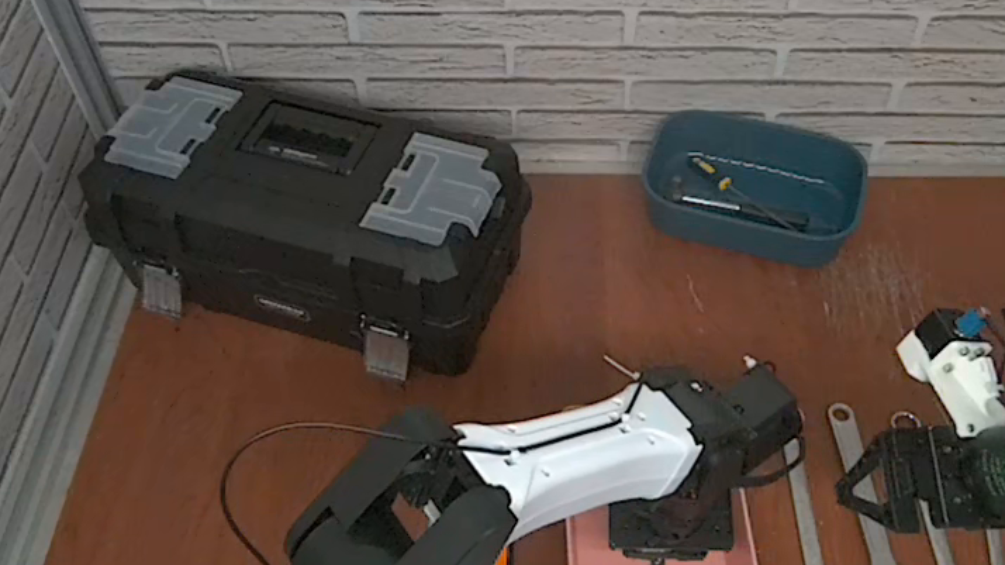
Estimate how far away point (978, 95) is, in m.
1.189
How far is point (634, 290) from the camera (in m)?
1.118
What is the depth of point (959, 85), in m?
1.180
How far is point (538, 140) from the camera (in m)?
1.238
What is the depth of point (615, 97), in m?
1.193
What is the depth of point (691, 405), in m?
0.694
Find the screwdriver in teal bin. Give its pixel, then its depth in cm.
(728, 183), 120.3 cm
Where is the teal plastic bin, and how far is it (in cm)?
(770, 186), 121.4 cm
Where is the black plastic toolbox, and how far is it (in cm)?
(441, 220), 93.8 cm
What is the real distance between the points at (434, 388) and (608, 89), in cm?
40.6
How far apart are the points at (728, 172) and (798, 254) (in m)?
0.140
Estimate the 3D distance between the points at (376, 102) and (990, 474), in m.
0.813
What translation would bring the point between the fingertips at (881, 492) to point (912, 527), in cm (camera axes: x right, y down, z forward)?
-0.9, 0.3, -9.2
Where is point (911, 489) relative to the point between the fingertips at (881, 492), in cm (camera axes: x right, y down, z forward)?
-0.9, -2.2, -9.2
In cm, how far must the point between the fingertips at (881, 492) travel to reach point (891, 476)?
9.7
